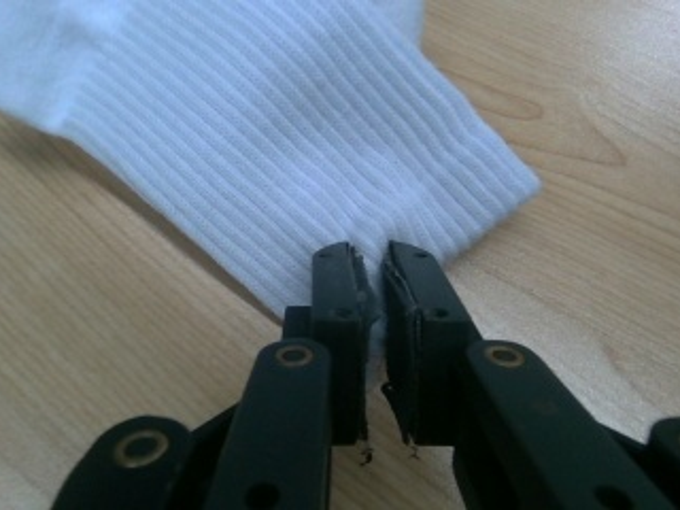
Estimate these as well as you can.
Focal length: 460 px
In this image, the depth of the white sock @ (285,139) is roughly 0.107 meters.
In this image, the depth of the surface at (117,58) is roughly 0.111 meters.
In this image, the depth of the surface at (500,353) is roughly 0.072 meters.
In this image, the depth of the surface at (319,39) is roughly 0.107 meters.
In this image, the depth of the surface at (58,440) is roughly 0.108 meters.
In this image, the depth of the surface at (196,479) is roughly 0.057 meters.
